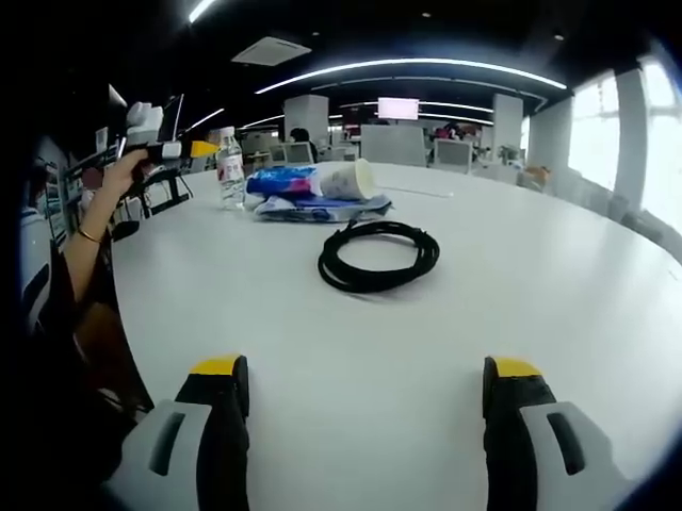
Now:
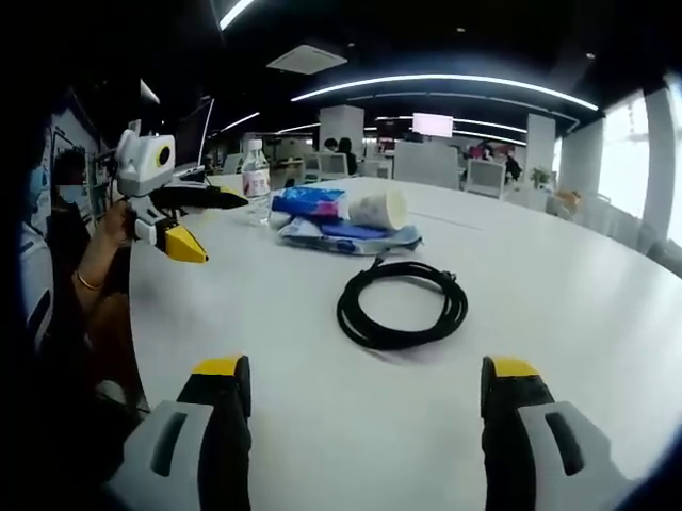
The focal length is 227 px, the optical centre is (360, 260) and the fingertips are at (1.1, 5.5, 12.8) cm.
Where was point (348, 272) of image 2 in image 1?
[325, 234]
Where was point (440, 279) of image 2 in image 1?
[412, 233]
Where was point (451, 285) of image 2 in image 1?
[423, 238]
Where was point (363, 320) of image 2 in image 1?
[343, 268]
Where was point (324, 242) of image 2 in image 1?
[300, 213]
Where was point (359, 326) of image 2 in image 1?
[340, 273]
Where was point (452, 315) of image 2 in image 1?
[426, 259]
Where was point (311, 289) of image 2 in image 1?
[292, 252]
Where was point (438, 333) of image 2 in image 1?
[415, 273]
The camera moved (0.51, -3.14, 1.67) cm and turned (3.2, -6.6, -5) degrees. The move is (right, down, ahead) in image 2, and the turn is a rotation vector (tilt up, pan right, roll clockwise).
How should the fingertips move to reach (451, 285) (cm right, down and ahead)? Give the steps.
In image 1: (423, 238)
Lens distortion: too large to triangulate
Depth by eye ≈ 21.8 cm
Right of the camera ≈ 9.3 cm
Down from the camera ≈ 2.6 cm
Offset = (right, down, depth) − fingertips = (9.3, 2.6, 21.8) − (1.1, 5.5, 12.8) = (8.2, -2.9, 9.0) cm
Between the fingers? no
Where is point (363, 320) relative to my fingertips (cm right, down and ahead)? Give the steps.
In image 1: (343, 268)
Lens distortion: small
Without the rotation = (343, 268) rotated by (-3.2, 6.6, 5) degrees = (368, 280)
Parallax in y = 280 − 320 = -40 px
Pixels from centre = 280 − 260 = 20 px
Depth = (focal length × move down − pixels from centre × move ahead) ÷ parallax = (227 × (-3.14) − 20 × 1.67) ÷ (-40) = (-712.78 − 33.4) ÷ (-40) = -746.18 ÷ (-40) = 18.7 cm
Right of the camera ≈ 0.3 cm
Down from the camera ≈ 5.1 cm
Offset = (right, down, depth) − fingertips = (0.3, 5.1, 18.7) − (1.1, 5.5, 12.8) = (-0.8, -0.4, 5.9) cm
Between the fingers? no
